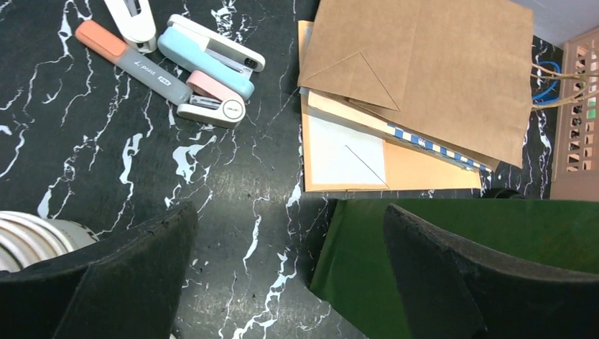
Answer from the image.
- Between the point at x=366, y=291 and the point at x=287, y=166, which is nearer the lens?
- The point at x=366, y=291
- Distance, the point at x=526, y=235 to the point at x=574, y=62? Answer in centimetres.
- 55.8 cm
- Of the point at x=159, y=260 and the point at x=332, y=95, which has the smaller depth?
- The point at x=159, y=260
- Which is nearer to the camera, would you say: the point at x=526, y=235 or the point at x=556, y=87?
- The point at x=526, y=235
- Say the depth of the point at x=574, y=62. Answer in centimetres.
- 52.7 cm
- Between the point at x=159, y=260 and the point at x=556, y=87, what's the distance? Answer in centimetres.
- 66.3 cm
